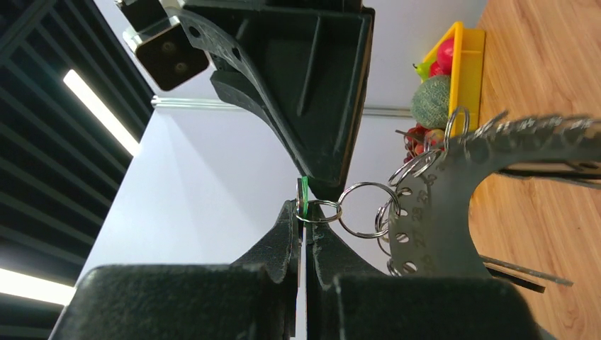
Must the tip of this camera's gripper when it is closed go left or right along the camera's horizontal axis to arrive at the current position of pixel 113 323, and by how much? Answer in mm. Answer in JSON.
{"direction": "left", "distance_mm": 18}

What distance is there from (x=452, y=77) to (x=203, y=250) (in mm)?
716

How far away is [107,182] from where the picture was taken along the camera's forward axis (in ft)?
9.08

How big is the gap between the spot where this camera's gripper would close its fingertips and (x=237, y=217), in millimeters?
734

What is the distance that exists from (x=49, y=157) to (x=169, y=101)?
1.99m

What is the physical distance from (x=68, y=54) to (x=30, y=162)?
0.89m

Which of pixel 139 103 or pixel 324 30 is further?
pixel 139 103

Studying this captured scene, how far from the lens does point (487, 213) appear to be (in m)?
0.56

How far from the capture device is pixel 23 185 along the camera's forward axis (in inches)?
88.08

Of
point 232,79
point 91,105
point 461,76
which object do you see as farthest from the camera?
point 91,105

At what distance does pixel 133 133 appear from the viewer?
289.0 centimetres

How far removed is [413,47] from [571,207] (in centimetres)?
57.9

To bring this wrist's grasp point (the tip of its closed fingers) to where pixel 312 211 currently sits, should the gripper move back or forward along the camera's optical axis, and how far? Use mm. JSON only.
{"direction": "back", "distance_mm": 22}

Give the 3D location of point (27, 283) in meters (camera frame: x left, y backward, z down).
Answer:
(2.090, -2.274, 0.831)

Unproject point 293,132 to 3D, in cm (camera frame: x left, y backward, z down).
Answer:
(0.6, -13.5, -1.8)

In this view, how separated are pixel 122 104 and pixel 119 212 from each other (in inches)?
91.68

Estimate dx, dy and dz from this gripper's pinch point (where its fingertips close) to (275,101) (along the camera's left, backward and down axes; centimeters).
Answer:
(1.3, 0.9, -5.0)

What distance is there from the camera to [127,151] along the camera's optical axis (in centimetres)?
287.3

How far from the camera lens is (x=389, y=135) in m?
0.96

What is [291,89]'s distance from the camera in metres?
0.14

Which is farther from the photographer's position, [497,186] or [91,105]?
[91,105]

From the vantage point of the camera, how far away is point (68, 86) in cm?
239.9

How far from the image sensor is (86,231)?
8.819ft

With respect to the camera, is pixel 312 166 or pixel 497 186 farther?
pixel 497 186

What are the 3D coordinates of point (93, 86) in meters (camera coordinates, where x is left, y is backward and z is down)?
(1.788, -2.555, -0.727)

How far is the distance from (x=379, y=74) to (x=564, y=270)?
0.67 meters

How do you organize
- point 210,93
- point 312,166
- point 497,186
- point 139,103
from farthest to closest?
point 139,103 → point 210,93 → point 497,186 → point 312,166
